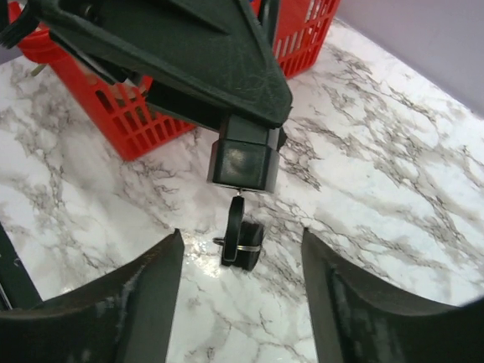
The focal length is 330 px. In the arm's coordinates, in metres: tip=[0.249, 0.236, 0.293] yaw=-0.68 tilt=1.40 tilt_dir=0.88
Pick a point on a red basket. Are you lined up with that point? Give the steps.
Red basket: pixel (136, 129)
Spot straight below the gripper: (241, 242)
Offset right in the image ≈ -0.143 m
Offset up in the image ≈ 0.244 m
Image right, in the arm's axes = (cos(yaw), sin(yaw)) = (cos(-0.68), sin(-0.68)) = (0.778, -0.629)
Image up, in the arm's axes = (-sin(yaw), cos(yaw)) = (0.629, 0.778)
Move = offset right * image right + offset up * image up = -0.143 * (0.778, -0.629) + 0.244 * (0.629, 0.778) = (0.042, 0.280) m
Goal = tip + move = (0.249, 0.236) + (0.042, 0.280) = (0.291, 0.516) m
Distance to move = sqrt(0.042^2 + 0.280^2) = 0.283 m
Lined up (within 0.02 m)? 0.283 >= 0.02, so no
